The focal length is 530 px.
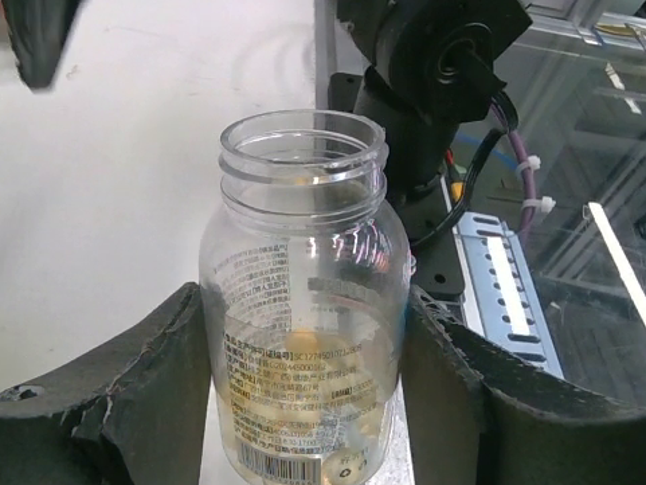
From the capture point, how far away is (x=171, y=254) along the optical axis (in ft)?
0.88

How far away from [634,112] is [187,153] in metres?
0.40

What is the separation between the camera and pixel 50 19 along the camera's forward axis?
0.14 m

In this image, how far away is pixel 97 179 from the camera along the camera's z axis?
0.29m

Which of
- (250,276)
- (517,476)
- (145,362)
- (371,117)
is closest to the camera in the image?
(517,476)

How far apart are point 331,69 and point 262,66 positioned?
0.06 m

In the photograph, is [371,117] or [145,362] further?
[371,117]

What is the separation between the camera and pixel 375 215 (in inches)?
4.41

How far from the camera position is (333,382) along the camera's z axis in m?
0.12

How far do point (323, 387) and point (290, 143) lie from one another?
0.05 meters

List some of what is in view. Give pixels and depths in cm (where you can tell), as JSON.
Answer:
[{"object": "pills", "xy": [281, 417], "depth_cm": 12.2}, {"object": "clear bottle", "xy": [301, 349]}]

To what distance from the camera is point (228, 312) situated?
0.378ft

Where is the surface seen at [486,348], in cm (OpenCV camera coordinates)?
(3.0, 1.9, 9.7)

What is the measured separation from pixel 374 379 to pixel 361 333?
0.050ft

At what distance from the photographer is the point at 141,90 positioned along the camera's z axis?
0.35m

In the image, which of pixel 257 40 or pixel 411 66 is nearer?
pixel 411 66

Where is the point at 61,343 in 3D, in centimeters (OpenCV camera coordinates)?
(-11.5, 4.4, 22.6)

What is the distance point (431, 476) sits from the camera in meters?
0.10
